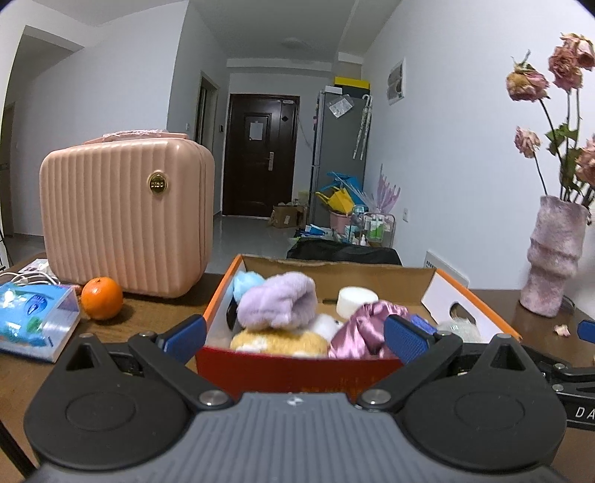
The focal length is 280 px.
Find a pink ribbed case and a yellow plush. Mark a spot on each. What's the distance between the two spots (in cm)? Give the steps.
Pink ribbed case: at (126, 216), depth ≈ 32.9 cm
Yellow plush: at (279, 342), depth ≈ 23.4 cm
Gap in the image plane ≈ 25.1 cm
Depth gap = 32.9 - 23.4 = 9.5 cm
Distance = √(gap in the image plane² + depth gap²) = √(25.1² + 9.5²) = 26.8 cm
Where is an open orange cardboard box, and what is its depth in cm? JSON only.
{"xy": [219, 294], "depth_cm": 28.0}
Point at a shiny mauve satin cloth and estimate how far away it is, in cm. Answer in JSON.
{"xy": [357, 329], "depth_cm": 21.8}
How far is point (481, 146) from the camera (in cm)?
92.3
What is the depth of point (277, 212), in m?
4.137
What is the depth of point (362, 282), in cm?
42.4
